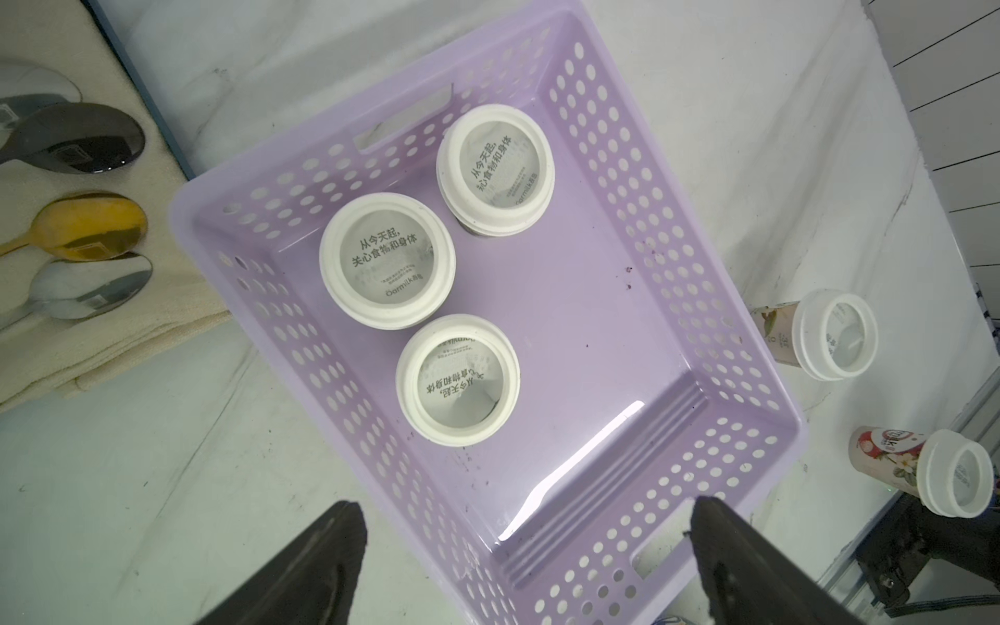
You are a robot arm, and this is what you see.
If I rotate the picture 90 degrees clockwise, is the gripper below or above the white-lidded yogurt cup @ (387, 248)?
below
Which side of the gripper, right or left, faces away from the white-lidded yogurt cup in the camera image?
right
